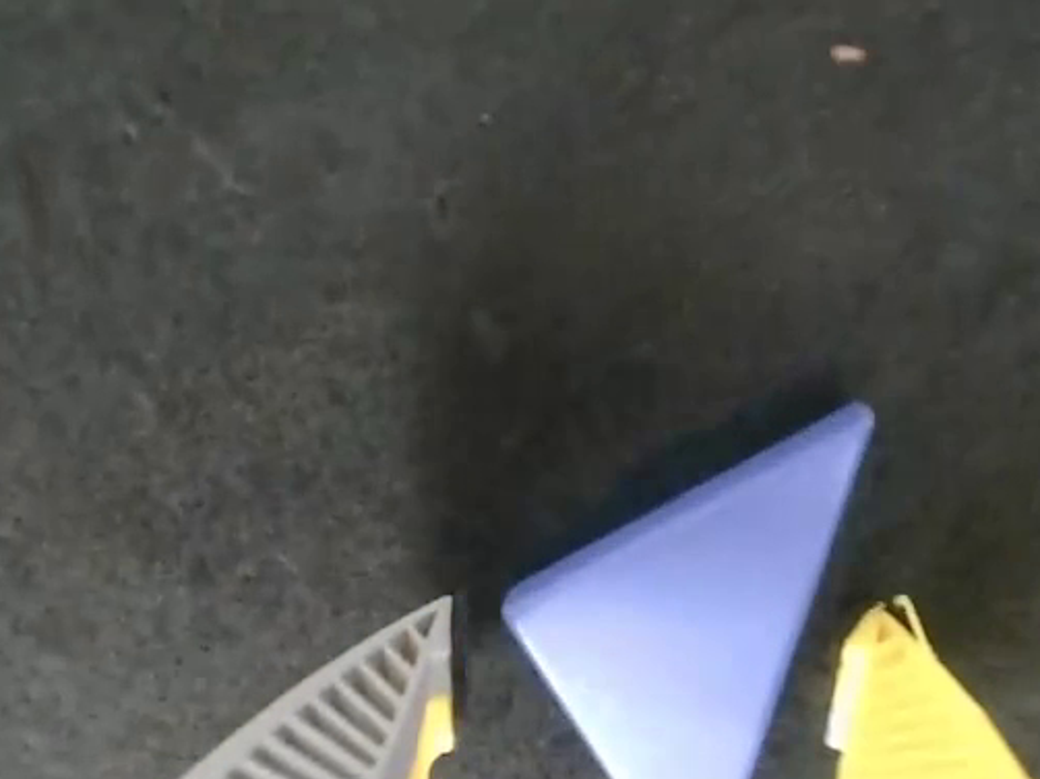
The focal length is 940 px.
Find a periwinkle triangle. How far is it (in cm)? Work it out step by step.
Position in the image: (701, 622)
Edge pixels: (522, 564), (793, 658)
Size in the image = sqrt((793 - 522)^2 + (658 - 564)^2) = 287 px
Real size ≈ 3.7 cm
Distance from the camera = focal length * real size / size in the image = 940 * 3.7 / 287 = 12.1 cm
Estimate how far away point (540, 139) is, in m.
0.104
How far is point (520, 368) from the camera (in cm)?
11.4
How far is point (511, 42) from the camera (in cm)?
10.0
